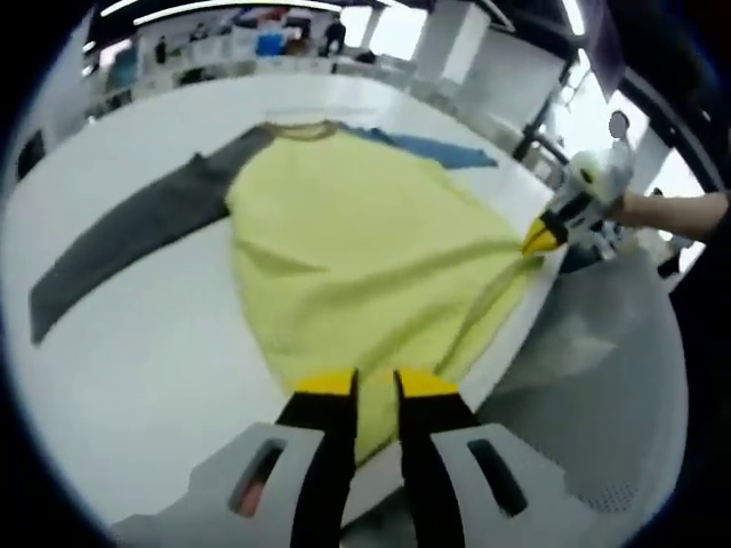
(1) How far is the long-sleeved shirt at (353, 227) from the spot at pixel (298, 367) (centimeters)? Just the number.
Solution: 13.9
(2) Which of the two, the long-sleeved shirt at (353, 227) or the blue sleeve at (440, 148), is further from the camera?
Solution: blue sleeve
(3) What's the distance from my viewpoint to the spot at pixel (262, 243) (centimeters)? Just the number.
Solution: 18.0
